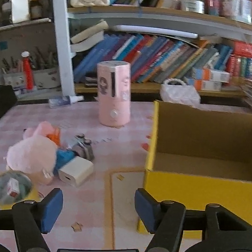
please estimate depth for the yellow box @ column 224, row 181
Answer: 8.1 inches
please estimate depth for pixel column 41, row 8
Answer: 26.6 inches
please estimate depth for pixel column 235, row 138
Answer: 16.4 inches
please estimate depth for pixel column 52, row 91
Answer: 33.1 inches
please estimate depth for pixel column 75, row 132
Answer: 21.1 inches
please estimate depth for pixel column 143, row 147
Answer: 19.0 inches
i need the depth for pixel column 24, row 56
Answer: 25.3 inches
